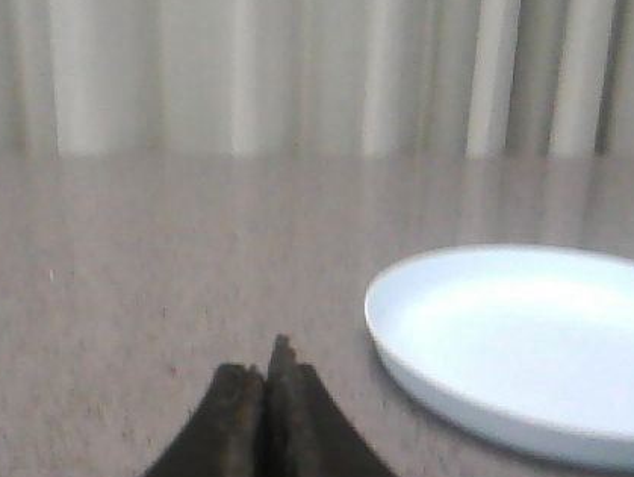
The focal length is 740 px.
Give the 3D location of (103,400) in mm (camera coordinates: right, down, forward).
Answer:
(-90, 68, 309)

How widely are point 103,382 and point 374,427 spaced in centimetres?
12.0

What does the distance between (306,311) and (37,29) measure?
0.470 meters

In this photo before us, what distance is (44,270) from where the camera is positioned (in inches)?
17.58

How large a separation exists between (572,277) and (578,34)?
0.399 metres

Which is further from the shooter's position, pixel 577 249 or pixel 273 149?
pixel 273 149

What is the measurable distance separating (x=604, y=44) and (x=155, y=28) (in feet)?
1.437

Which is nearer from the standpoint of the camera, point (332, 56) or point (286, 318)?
point (286, 318)

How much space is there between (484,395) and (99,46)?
533 millimetres

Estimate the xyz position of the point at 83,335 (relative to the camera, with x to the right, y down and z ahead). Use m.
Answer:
(-0.117, 0.049, 0.365)

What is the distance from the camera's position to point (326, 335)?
1.235ft

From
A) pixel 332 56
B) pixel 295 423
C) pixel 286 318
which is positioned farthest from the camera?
pixel 332 56

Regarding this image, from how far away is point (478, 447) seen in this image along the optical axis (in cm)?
28.9

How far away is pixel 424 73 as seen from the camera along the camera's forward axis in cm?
75.2

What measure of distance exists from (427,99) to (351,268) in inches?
13.82

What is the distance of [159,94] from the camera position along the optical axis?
74.0cm

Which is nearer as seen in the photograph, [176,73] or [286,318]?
[286,318]

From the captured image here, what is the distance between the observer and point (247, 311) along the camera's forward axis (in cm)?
40.0

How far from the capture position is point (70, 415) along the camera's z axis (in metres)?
0.296

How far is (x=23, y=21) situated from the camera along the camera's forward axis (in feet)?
2.330

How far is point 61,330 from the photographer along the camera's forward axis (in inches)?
14.49

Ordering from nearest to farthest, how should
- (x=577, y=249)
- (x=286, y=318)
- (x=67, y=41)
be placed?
(x=286, y=318) < (x=577, y=249) < (x=67, y=41)

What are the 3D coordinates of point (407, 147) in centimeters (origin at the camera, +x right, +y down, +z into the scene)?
(9.2, -9.3, 76.9)
